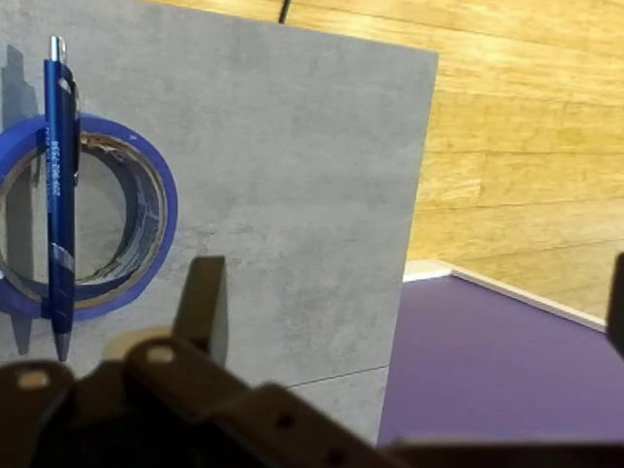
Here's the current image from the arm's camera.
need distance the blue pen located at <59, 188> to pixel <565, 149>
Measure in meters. 1.896
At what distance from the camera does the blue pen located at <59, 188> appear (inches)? 11.9
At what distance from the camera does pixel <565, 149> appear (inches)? 78.8
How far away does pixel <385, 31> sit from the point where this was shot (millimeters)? 1478
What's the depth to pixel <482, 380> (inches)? 50.2
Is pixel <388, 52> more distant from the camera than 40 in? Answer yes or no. no
